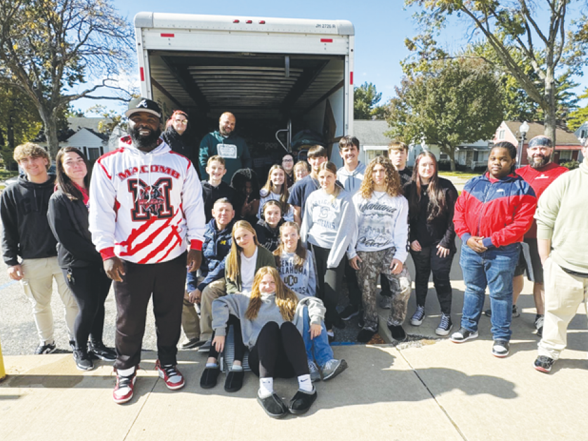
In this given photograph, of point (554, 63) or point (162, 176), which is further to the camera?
point (554, 63)

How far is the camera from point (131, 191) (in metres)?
2.61

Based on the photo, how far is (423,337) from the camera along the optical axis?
11.9 feet

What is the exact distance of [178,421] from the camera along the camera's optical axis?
2.47 metres

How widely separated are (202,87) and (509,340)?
6.33m

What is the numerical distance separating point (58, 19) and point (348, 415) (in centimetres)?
2336

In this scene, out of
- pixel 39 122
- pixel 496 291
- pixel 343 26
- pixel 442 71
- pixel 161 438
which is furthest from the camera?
pixel 39 122

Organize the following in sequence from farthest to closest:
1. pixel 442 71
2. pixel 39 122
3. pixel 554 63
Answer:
pixel 39 122
pixel 442 71
pixel 554 63

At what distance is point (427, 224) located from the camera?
3820 millimetres

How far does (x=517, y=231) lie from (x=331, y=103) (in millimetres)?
3604

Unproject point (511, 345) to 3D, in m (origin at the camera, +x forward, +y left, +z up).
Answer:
(3.43, -1.90, -1.09)

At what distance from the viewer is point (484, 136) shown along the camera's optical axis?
31764 mm

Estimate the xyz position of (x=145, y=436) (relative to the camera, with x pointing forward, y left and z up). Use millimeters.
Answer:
(2323, 867, -1264)

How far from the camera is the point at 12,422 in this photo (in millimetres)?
2472

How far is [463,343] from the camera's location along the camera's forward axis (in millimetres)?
3470

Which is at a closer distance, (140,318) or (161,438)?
(161,438)

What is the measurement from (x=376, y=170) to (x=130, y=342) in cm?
241

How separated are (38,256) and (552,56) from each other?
51.1 ft

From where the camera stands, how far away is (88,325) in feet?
10.3

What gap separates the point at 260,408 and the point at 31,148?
262 cm

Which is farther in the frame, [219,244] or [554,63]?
[554,63]

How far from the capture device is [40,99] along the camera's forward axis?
21.0 m

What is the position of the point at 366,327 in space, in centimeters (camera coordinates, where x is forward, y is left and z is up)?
(369, -67, -99)
